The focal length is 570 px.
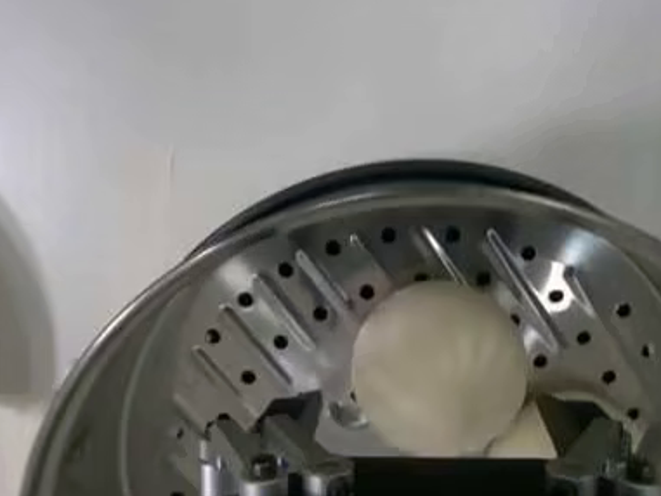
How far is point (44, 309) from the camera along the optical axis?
0.417 metres

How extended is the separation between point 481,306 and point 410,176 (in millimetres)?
73

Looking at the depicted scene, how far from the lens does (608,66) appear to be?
374 millimetres

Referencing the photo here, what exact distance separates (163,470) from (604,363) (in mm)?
217

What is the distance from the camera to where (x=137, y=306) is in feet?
0.608

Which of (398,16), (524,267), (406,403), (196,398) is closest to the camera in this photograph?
(406,403)

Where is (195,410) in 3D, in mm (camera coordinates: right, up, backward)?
(-62, -76, -272)

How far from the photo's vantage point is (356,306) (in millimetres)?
255

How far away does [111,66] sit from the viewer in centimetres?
38.2

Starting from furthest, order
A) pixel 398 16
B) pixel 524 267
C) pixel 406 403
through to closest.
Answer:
pixel 398 16
pixel 524 267
pixel 406 403

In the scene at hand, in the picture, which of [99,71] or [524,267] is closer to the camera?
[524,267]

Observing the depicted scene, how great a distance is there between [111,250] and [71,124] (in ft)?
0.278

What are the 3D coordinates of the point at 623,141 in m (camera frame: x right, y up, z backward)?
(0.209, 0.076, -0.383)

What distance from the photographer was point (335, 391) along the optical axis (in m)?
0.266

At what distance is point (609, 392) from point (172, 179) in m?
0.299

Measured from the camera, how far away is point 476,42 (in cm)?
37.3

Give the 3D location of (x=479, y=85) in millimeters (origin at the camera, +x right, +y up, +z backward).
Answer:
(101, 110, -378)

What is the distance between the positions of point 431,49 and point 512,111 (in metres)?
0.070

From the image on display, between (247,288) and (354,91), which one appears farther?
(354,91)

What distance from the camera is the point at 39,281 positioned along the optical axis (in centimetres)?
41.3

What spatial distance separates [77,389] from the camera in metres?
0.196

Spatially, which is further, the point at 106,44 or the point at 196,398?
the point at 106,44

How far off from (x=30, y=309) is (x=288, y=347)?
9.54 inches
